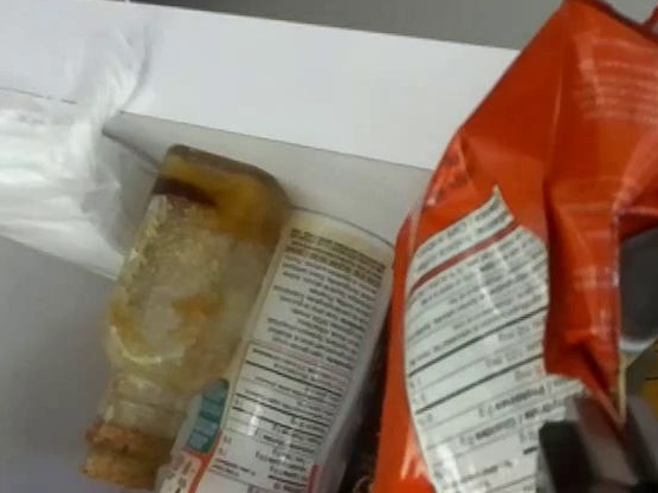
toward the corked bottle at [217, 211], the camera-relative depth direction for the packet at [621, 140]: farther
The photo shows the corked bottle at [217, 211], relative to the packet at [621, 140], on the left.
